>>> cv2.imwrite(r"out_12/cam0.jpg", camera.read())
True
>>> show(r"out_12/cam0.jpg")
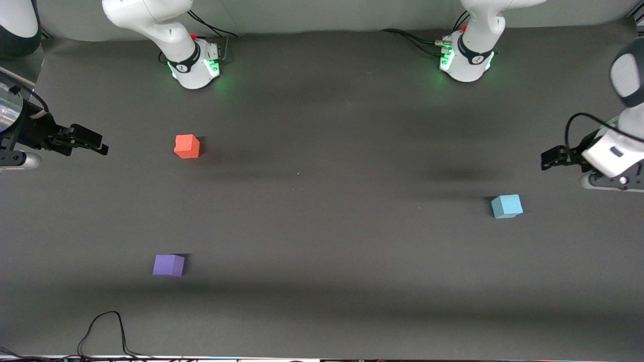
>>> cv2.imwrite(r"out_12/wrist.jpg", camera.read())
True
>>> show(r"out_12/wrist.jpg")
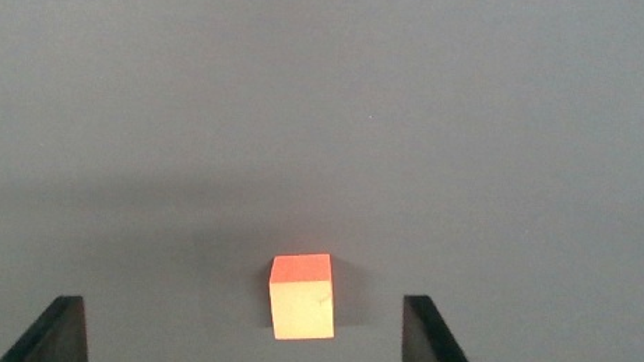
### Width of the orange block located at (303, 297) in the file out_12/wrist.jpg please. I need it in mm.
62

